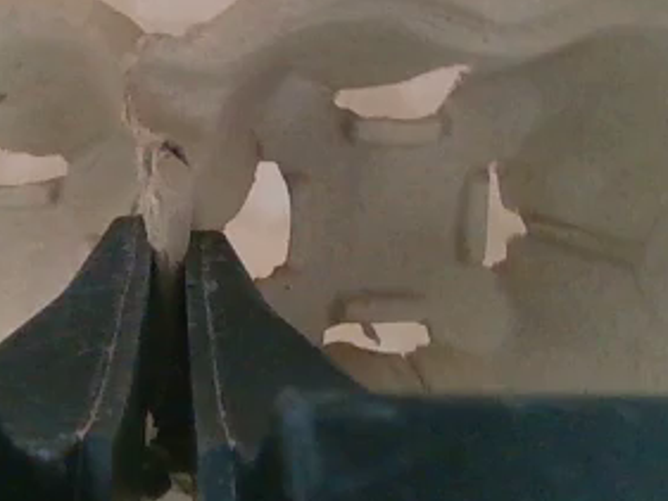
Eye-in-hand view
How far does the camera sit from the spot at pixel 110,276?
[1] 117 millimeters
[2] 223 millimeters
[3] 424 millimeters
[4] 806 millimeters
1
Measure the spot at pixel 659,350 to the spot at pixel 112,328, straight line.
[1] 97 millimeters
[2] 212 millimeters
1
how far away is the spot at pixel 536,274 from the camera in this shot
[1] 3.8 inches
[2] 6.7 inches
2
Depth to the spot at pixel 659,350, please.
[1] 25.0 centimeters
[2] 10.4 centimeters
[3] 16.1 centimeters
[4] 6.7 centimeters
3
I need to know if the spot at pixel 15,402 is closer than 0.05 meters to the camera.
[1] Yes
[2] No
2
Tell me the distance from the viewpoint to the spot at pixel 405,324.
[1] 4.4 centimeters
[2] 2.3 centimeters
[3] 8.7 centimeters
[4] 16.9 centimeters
4
